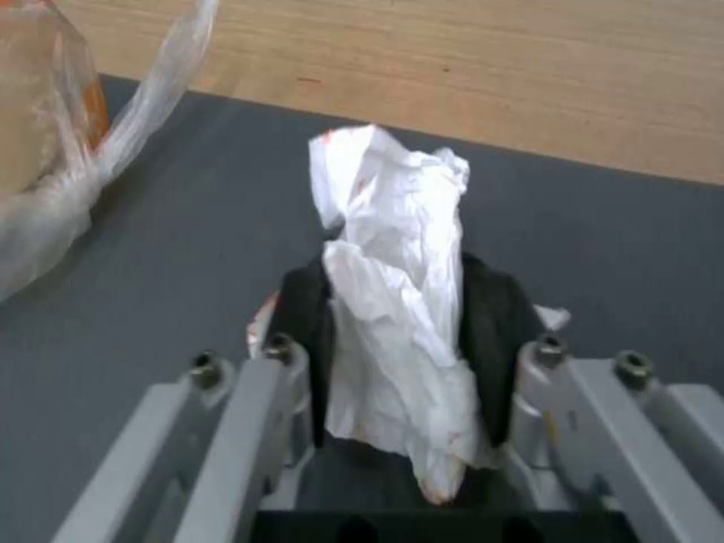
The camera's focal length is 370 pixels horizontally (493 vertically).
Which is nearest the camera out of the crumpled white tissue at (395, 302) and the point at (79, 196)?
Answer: Closer: the crumpled white tissue at (395, 302)
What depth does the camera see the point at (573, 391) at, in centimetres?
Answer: That's 7.0 cm.
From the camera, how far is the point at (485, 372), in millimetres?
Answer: 89 mm.
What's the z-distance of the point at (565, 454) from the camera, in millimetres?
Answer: 73 mm, roughly.
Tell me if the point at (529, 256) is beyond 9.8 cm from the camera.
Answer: yep
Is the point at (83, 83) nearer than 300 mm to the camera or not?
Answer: yep
